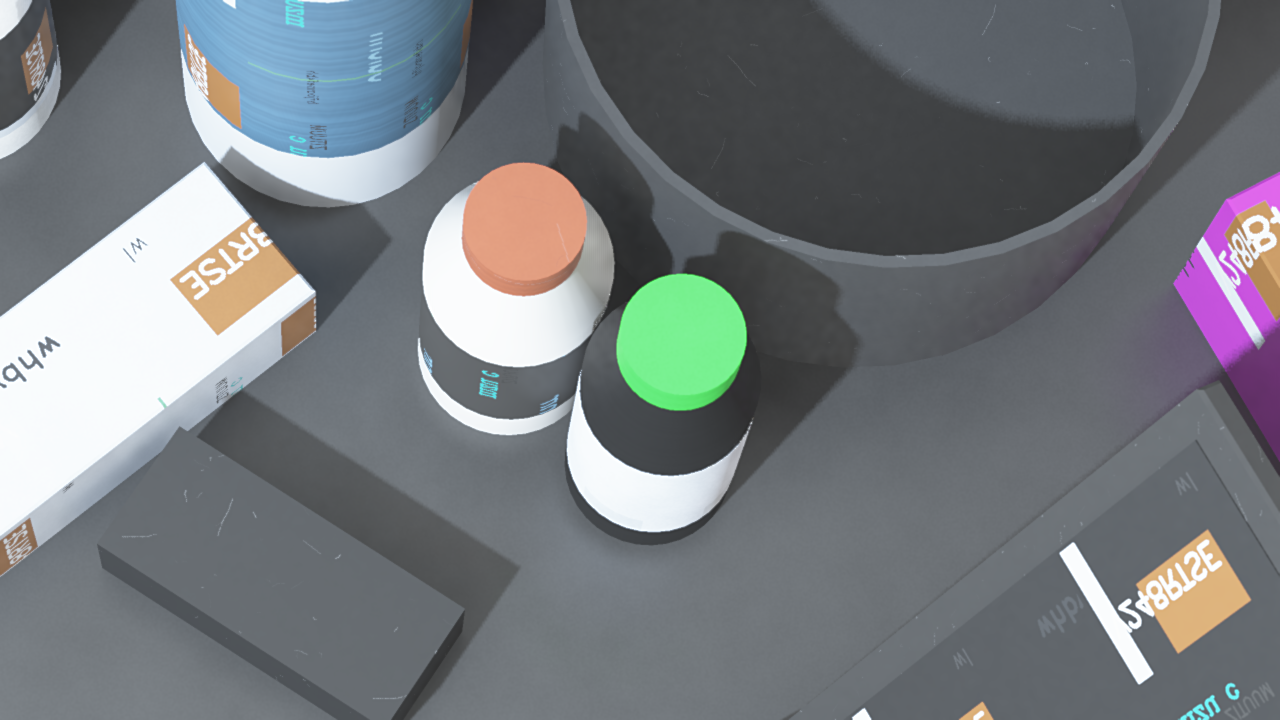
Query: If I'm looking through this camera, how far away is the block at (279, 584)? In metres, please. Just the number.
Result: 1.076
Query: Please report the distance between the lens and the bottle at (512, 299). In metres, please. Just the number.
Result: 1.034
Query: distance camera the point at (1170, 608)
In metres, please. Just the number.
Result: 0.977
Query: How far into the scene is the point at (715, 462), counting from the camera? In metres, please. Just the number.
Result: 1.046
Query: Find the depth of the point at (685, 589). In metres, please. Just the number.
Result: 1.110
